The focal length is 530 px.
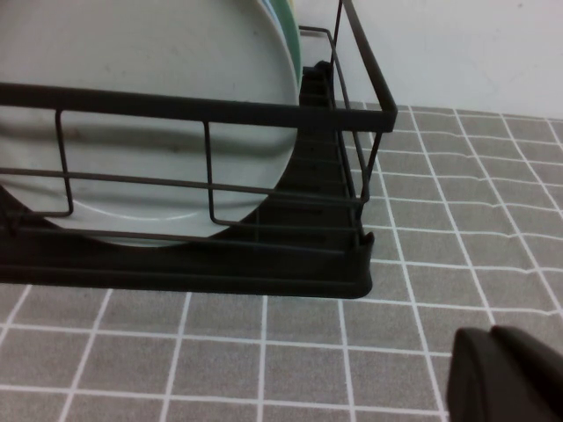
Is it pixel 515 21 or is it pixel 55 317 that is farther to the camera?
pixel 515 21

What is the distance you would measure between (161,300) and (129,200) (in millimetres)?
70

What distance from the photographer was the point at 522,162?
1.629 ft

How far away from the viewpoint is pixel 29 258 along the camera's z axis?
12.65 inches

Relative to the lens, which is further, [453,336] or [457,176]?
[457,176]

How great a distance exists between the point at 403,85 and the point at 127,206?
0.332m

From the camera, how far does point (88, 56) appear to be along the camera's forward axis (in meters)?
0.294

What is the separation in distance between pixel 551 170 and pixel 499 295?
0.195 m

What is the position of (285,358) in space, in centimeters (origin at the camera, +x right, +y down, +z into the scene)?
(0.3, 7.6, 29.7)

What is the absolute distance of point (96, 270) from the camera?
1.051 feet

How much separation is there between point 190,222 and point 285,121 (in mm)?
113

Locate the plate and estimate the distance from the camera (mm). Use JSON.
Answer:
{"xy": [150, 53], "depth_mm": 294}

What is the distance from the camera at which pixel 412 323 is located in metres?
0.327

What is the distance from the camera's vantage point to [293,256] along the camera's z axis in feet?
1.113

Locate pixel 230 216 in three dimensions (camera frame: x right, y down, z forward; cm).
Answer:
(-3.3, -0.4, 35.3)

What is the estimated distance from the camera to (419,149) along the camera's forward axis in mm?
498

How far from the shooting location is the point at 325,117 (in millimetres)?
262

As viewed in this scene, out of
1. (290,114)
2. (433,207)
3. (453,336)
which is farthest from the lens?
(433,207)
